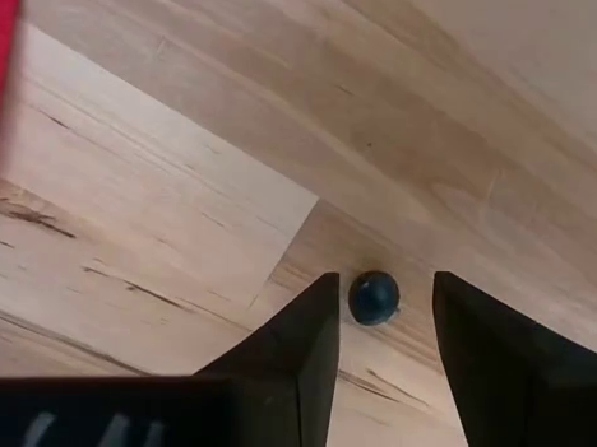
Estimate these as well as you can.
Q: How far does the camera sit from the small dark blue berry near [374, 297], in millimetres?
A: Approx. 118 millimetres
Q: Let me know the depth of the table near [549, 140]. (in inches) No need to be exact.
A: Approx. 4 inches
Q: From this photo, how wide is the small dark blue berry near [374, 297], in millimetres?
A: Approx. 15 millimetres
